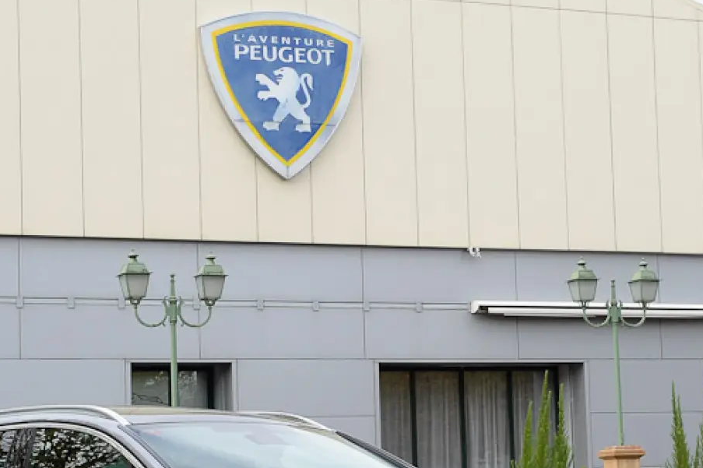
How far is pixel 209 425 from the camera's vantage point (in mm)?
8014

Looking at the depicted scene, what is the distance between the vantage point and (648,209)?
123ft

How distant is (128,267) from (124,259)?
4.26 metres

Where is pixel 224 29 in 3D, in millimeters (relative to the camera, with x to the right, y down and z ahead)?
(-2451, -3969, 34376)

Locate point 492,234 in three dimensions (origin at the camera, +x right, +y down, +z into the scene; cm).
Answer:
(291, 1, 3602)

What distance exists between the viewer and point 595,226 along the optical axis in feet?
121

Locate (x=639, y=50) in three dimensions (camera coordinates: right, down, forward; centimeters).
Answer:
(627, -401, 3791)

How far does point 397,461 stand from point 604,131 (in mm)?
29461

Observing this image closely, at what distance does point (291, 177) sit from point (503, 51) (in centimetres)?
560

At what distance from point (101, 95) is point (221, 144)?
2.45 meters

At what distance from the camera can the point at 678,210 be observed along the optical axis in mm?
37656

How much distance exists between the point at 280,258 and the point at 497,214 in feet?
15.8

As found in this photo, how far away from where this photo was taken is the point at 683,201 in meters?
37.7

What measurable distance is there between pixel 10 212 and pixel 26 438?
2505 cm

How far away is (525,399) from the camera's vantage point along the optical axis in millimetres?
37299

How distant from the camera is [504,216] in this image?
1421 inches

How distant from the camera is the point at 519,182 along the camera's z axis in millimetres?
36383

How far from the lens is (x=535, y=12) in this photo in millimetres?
37164
